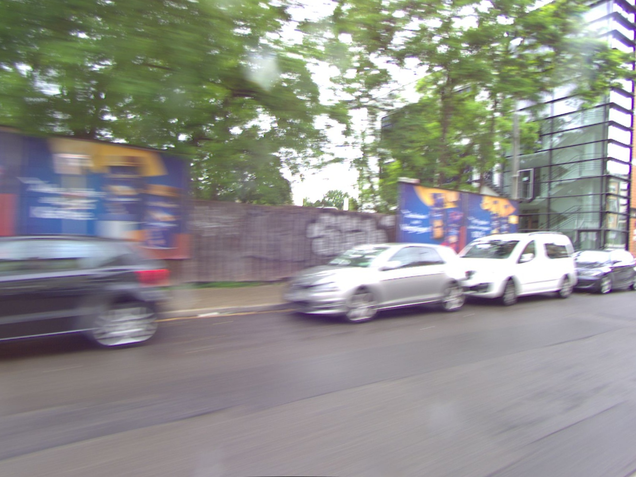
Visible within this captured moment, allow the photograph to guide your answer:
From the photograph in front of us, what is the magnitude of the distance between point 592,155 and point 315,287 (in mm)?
29069

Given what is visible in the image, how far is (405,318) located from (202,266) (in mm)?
5354

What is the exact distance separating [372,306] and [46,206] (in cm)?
711

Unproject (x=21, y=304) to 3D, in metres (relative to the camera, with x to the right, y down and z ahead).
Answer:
(-3.39, 0.73, 4.29)

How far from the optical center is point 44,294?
4452 millimetres

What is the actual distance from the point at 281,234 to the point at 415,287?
4632 mm

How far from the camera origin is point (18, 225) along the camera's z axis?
773 centimetres

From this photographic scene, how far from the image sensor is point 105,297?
15.5 ft

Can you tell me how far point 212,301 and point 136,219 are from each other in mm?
3018

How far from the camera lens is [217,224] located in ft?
33.6

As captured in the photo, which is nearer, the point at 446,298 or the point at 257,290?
the point at 446,298

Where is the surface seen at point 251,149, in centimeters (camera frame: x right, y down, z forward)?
(-177, -227, 1034)

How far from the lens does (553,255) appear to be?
11210 mm

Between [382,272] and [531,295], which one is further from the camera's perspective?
[531,295]

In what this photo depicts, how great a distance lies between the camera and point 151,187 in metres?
9.25

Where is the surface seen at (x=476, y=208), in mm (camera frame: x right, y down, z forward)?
(6557, -1192, 16676)

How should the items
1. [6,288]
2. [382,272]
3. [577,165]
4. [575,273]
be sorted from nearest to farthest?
1. [6,288]
2. [382,272]
3. [575,273]
4. [577,165]

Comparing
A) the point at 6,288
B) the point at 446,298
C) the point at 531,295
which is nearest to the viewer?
the point at 6,288

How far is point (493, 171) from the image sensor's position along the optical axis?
3073 centimetres

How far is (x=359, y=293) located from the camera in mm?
7214

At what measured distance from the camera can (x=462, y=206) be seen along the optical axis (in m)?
16.1

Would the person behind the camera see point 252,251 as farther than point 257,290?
Yes

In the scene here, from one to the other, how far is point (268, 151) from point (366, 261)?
11.3 ft
